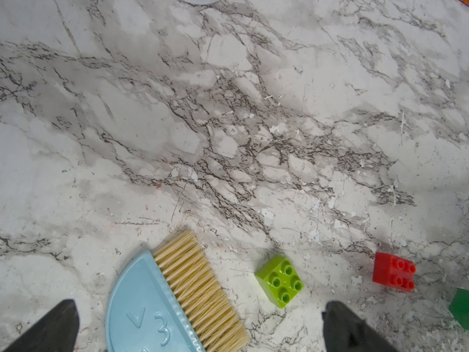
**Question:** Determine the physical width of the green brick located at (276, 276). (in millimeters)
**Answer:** Probably around 34 mm.

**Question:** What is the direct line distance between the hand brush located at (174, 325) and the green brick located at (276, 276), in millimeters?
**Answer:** Around 100 mm.

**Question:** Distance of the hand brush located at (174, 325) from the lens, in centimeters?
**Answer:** Its depth is about 22.0 cm.

